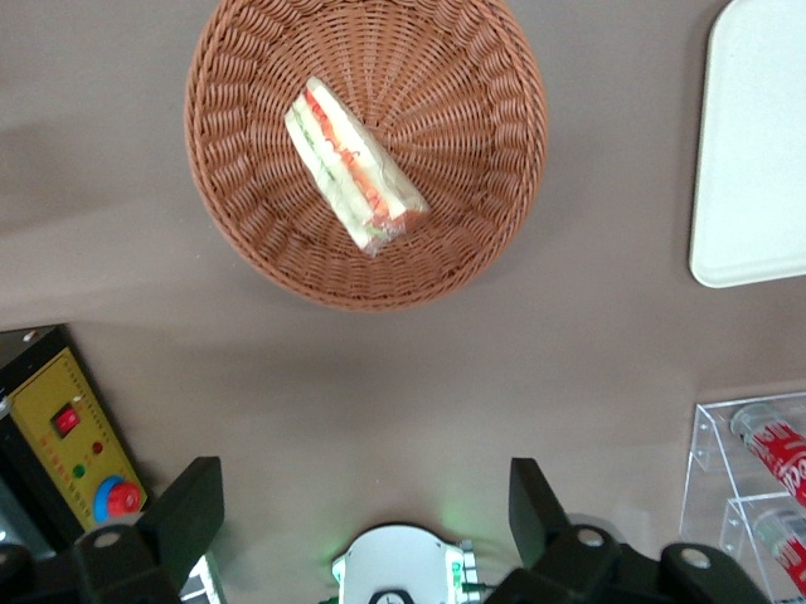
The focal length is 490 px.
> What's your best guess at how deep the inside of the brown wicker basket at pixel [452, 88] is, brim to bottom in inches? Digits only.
1.7
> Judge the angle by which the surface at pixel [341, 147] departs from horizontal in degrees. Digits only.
42
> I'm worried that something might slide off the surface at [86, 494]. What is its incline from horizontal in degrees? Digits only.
87
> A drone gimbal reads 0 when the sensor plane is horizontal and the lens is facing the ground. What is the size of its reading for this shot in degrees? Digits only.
26
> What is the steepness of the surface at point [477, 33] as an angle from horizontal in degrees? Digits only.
65
